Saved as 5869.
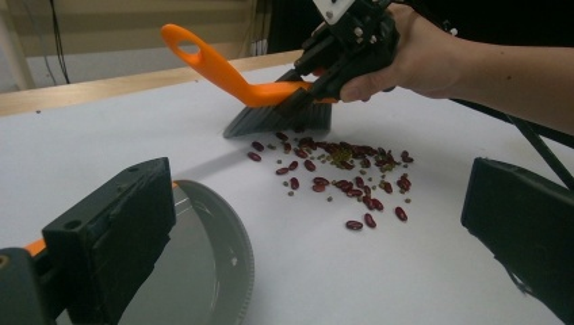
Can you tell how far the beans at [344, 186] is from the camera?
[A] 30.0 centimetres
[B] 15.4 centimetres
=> A
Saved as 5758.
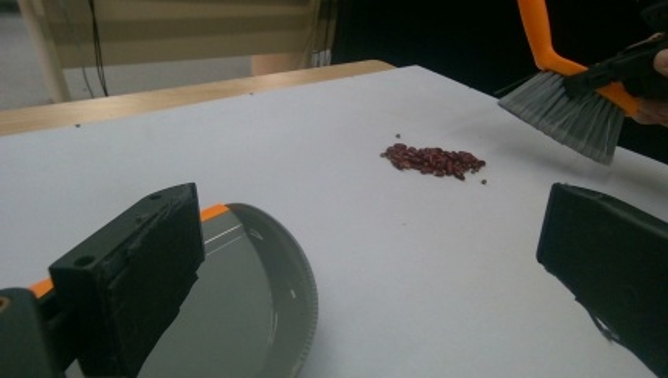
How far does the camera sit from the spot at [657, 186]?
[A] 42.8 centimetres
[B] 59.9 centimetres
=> A
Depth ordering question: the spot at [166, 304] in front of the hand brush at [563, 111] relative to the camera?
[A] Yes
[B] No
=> A
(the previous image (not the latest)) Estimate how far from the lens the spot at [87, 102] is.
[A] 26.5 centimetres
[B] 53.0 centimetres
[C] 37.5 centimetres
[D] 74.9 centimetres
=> C
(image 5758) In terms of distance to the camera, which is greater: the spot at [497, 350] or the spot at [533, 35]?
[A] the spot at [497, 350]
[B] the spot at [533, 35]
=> B
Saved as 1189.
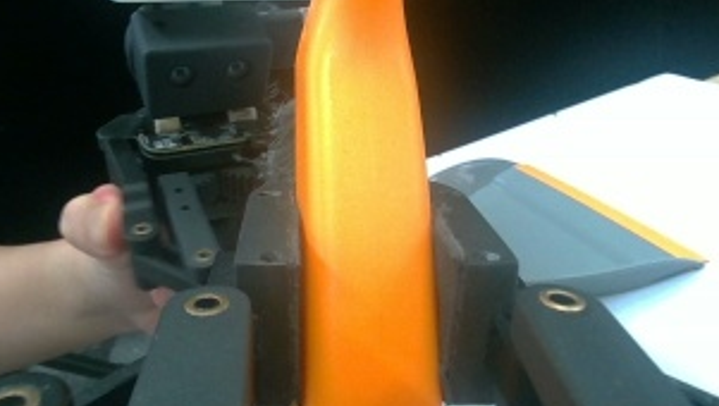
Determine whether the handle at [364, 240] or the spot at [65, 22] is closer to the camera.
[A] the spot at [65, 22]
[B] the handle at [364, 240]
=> B
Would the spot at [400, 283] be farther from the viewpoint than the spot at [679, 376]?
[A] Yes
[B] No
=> B
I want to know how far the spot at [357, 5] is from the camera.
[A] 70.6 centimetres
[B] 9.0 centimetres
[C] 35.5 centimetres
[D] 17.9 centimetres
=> B
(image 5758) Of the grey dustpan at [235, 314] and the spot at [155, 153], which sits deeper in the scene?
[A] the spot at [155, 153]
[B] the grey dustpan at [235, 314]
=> A
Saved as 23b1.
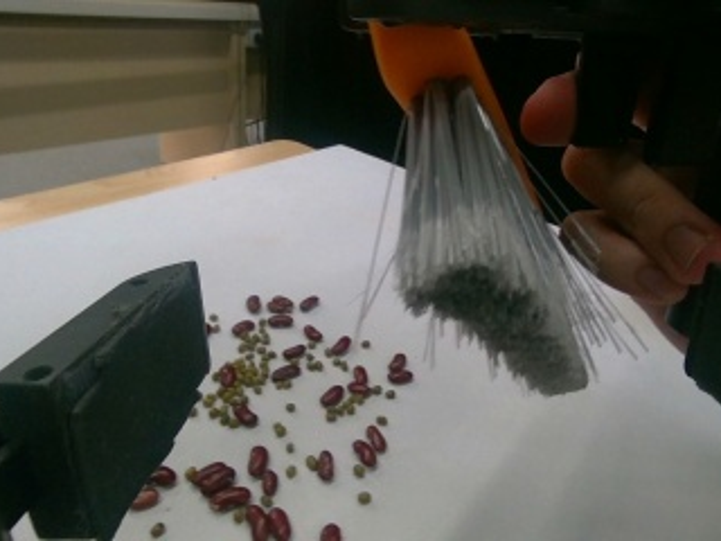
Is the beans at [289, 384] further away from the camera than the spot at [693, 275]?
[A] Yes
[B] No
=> A
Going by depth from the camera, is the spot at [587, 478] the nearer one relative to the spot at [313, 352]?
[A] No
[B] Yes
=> B
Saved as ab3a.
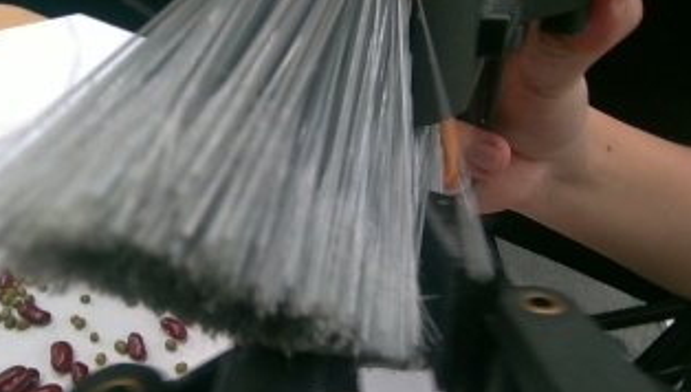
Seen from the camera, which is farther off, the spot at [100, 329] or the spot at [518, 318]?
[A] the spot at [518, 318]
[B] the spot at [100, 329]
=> B
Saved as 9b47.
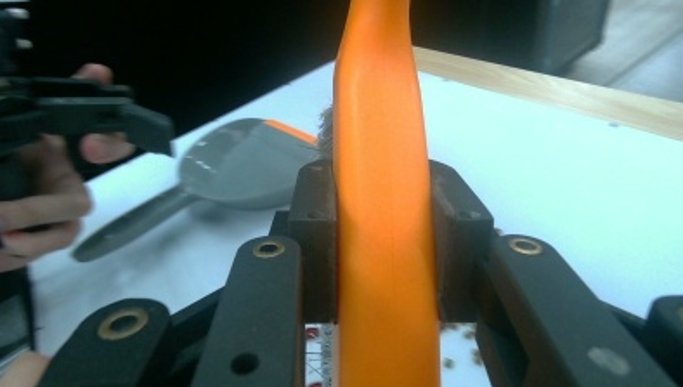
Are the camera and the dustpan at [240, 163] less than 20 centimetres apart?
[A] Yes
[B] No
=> B
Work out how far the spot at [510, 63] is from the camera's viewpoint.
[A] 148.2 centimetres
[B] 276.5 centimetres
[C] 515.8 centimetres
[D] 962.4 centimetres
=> A
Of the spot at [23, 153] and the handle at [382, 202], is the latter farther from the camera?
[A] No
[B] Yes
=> A
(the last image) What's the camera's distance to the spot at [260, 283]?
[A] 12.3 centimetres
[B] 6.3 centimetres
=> B
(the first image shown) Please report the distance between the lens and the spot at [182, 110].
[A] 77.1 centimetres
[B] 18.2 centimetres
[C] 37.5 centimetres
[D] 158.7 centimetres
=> C
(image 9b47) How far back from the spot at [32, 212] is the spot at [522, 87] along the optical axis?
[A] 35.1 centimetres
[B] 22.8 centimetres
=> B
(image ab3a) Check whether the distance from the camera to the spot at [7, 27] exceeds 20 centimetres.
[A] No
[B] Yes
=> B
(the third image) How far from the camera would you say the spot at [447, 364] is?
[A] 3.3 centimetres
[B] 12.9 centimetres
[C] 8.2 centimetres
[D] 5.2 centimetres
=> C
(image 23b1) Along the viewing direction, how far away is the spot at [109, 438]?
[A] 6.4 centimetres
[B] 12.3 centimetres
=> A
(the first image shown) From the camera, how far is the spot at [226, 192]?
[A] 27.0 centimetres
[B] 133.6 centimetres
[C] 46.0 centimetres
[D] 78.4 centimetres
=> A
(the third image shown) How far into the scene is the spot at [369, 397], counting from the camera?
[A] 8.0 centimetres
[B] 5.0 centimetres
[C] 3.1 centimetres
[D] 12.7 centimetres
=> A
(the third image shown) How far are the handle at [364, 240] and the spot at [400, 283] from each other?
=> 0.9 centimetres
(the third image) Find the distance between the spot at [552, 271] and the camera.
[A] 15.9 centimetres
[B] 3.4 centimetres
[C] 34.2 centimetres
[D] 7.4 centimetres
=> C
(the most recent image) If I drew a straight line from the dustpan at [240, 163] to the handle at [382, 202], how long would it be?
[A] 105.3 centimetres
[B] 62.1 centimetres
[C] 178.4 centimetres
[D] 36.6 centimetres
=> D
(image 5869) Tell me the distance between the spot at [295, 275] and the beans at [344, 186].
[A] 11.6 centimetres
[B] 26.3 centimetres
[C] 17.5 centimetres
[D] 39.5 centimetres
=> A
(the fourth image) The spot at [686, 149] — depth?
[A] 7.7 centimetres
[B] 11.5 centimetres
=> B
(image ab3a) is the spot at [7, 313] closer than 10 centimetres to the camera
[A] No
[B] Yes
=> A
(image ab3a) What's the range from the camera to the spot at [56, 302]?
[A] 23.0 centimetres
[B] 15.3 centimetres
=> A
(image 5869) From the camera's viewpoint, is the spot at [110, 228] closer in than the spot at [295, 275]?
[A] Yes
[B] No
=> A
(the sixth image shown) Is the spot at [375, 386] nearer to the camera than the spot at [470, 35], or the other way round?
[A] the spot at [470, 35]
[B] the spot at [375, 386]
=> B
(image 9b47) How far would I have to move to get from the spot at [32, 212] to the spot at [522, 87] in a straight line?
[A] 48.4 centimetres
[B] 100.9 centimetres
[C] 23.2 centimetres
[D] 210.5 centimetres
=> A
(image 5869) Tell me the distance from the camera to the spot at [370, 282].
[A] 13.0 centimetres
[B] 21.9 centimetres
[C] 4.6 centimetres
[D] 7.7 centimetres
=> B
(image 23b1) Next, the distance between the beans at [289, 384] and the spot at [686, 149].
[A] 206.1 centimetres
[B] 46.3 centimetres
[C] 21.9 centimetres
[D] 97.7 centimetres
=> C
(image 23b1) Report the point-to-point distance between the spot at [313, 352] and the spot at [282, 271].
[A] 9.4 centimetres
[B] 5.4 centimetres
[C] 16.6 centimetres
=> A
